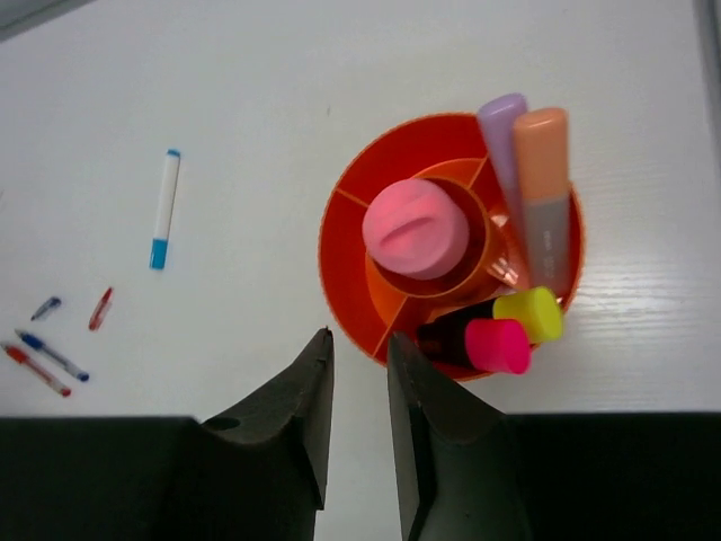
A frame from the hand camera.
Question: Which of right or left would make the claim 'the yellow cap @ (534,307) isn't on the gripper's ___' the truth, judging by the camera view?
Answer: left

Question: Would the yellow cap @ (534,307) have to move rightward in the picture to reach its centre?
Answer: no

